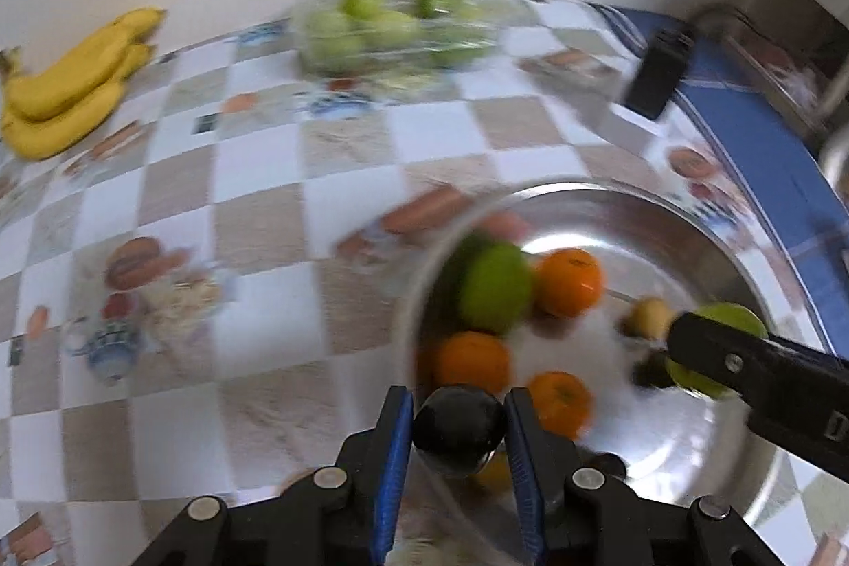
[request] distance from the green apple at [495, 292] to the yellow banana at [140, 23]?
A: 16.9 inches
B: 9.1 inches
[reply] A
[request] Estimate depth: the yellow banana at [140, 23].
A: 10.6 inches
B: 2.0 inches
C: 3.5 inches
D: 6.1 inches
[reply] A
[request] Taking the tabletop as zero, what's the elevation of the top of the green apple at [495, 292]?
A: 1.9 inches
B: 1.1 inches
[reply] B
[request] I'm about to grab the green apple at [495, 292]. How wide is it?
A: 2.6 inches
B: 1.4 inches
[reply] B
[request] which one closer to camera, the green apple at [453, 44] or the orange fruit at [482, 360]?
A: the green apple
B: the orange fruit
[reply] B
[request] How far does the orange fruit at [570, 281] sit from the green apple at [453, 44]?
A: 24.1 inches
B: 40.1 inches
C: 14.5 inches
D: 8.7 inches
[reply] D
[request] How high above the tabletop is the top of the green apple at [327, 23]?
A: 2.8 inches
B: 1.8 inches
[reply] B
